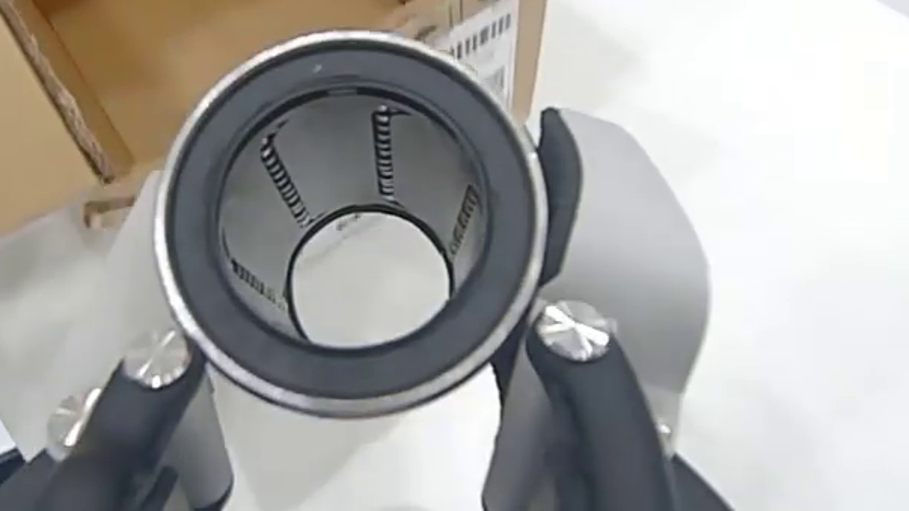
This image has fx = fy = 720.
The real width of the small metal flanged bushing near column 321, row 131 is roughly 0.050 m.
